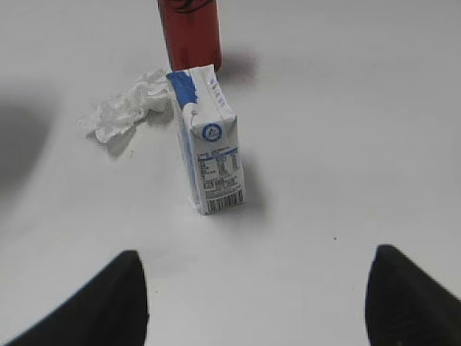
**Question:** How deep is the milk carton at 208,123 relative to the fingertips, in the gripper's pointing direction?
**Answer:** 21.3 cm or so.

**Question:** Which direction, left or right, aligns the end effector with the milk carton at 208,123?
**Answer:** It's left for the milk carton at 208,123.

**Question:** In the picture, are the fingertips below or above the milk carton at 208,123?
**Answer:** In the picture, the fingertips are below the milk carton at 208,123.

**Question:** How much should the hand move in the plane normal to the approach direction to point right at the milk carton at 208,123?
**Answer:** Shift 3.0 cm to the left and 2.1 cm down.

